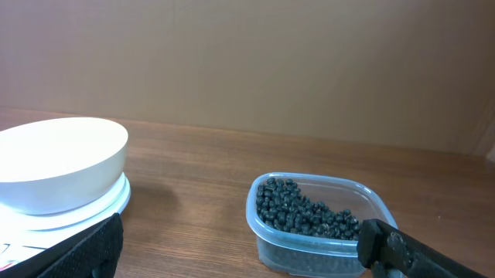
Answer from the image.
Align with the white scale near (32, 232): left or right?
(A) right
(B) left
(B) left
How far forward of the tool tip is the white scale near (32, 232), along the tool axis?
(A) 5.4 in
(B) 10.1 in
(A) 5.4 in
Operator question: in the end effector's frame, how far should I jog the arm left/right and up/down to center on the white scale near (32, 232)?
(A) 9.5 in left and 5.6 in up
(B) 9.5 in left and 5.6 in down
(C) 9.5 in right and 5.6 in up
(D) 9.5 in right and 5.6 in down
(B) 9.5 in left and 5.6 in down
